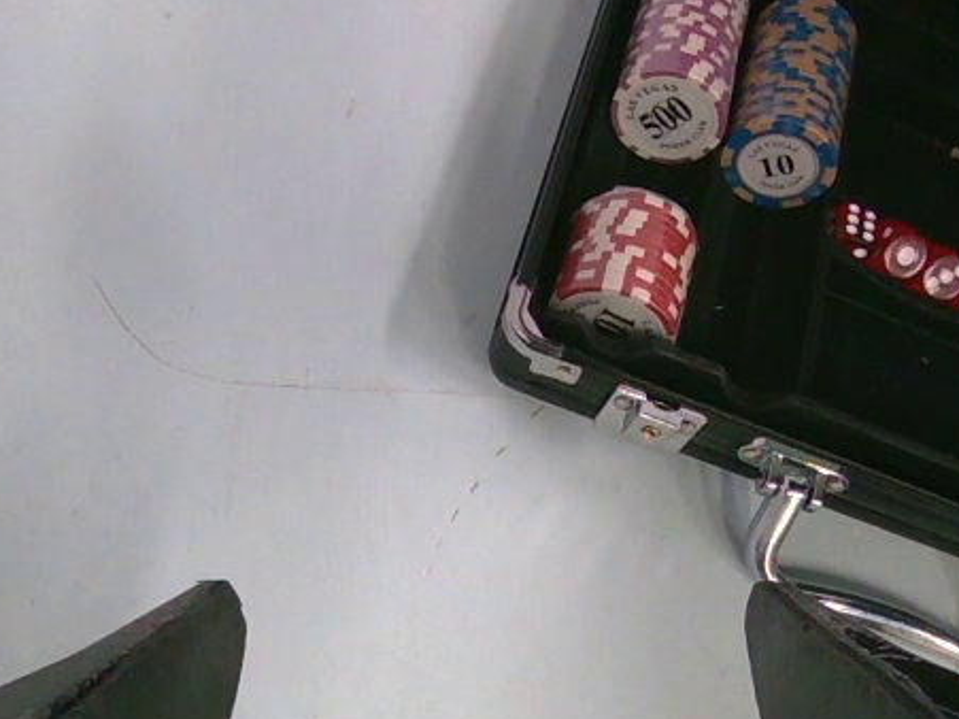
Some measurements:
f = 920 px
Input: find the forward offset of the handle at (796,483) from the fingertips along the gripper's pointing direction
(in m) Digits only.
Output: 0.094
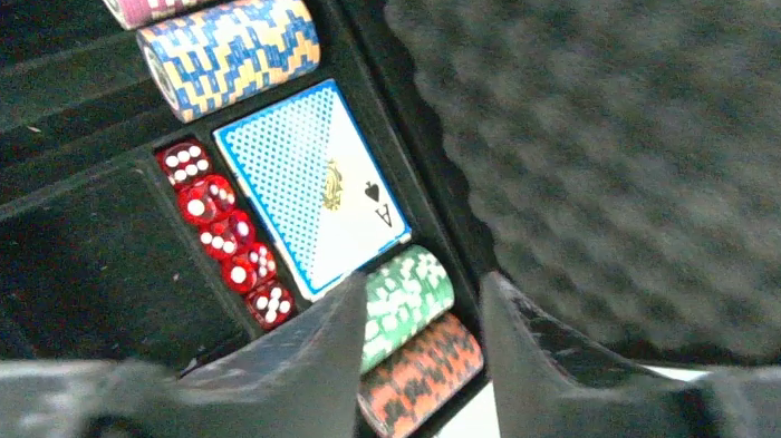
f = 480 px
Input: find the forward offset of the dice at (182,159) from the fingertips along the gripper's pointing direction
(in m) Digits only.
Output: 0.071
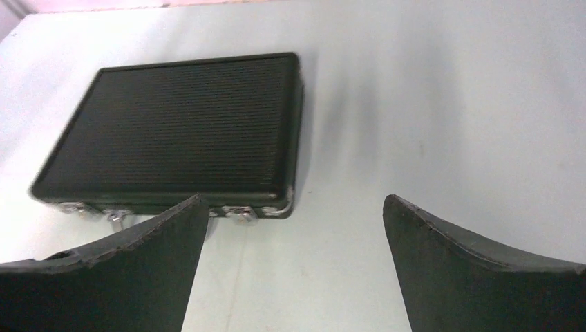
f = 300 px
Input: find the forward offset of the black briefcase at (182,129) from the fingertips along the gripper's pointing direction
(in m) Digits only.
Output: 0.163
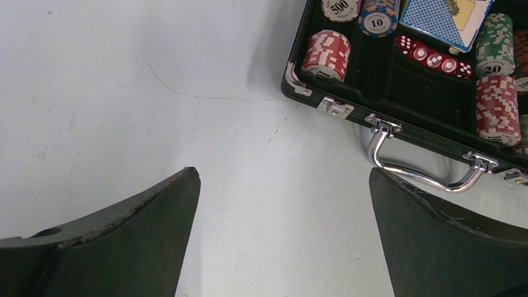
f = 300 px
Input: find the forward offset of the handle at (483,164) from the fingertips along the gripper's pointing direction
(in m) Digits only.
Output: 0.079
